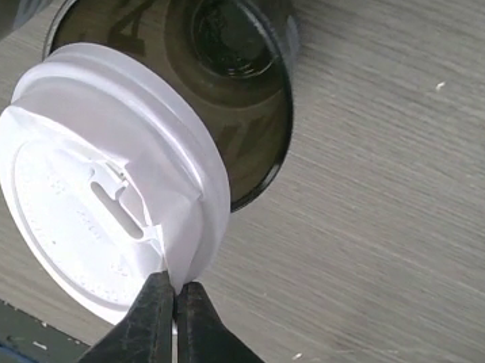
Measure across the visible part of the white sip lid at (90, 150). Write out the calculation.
Physical size ~ 6.5 cm
Edges: (31, 69), (186, 282)
Apparent size = sqrt((186 - 31)**2 + (282 - 69)**2) = 263 px
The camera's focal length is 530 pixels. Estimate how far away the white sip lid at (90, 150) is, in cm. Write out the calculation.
Distance = focal length * physical size / apparent size = 530 * 6.5 / 263 = 13.1 cm
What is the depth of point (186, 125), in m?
0.12
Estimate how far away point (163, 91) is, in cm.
12.0
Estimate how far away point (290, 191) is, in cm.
28.3
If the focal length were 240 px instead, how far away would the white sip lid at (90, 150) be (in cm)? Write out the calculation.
Distance = focal length * physical size / apparent size = 240 * 6.5 / 263 = 5.9 cm
